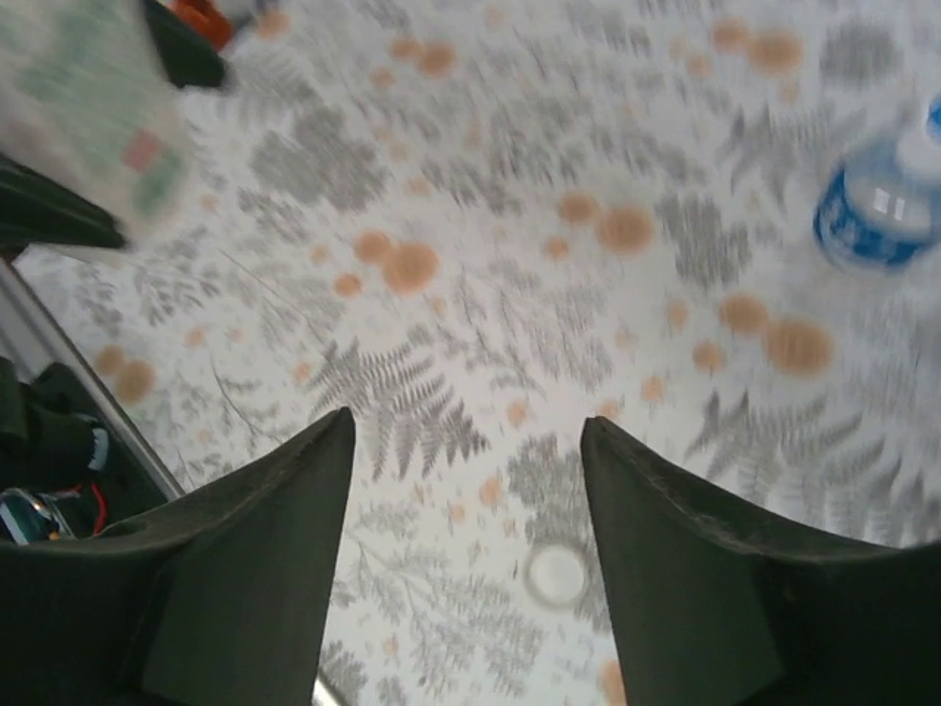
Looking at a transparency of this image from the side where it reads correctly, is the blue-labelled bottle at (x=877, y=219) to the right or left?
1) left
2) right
2
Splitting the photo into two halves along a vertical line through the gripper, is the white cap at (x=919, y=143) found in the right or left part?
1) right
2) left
1
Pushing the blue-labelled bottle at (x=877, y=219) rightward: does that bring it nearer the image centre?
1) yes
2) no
2
